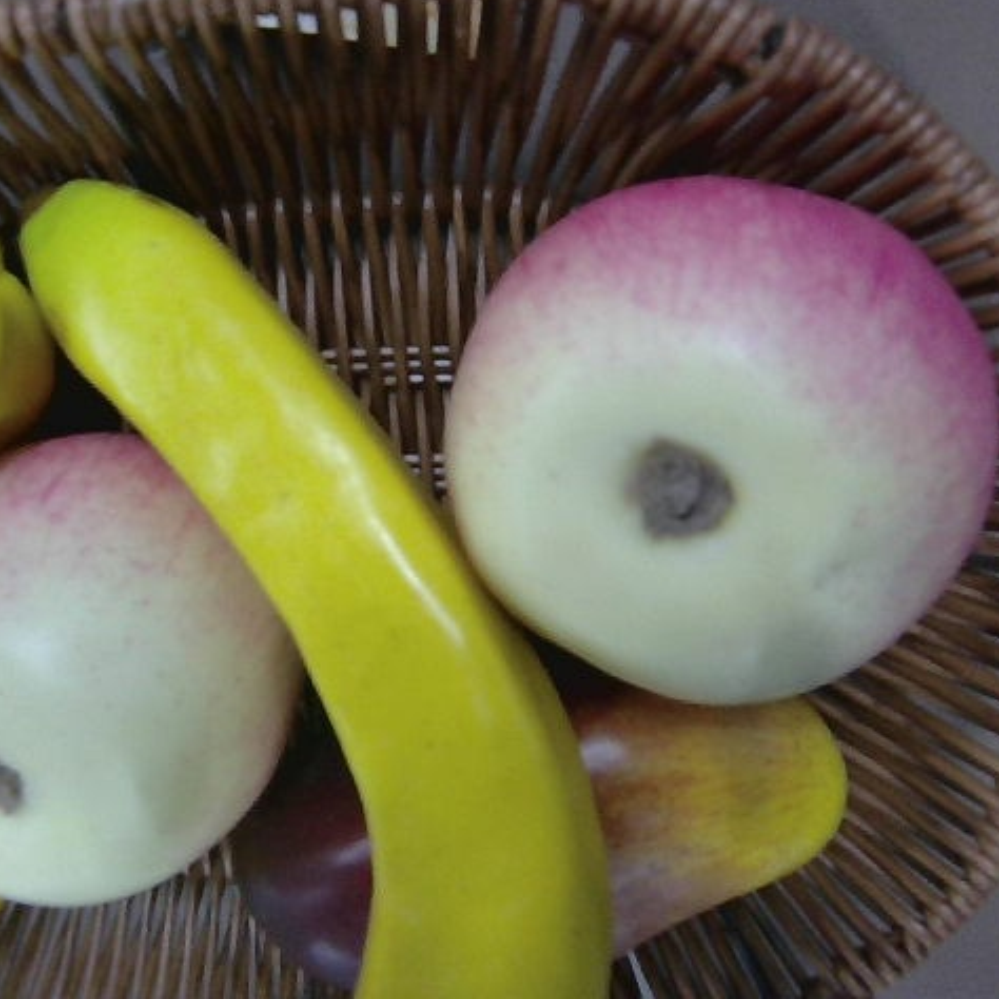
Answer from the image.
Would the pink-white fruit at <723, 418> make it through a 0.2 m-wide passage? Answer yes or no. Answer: Yes
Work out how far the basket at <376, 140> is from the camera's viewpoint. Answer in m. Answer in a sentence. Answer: The basket at <376, 140> has a depth from the camera of 0.172 m.
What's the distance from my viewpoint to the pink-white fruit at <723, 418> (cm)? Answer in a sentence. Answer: Seen from the camera, the pink-white fruit at <723, 418> lies at a depth of 12.2 cm.
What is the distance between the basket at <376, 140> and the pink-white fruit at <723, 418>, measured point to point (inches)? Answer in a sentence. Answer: Going straight from the basket at <376, 140> to the pink-white fruit at <723, 418> covers 3.4 in.
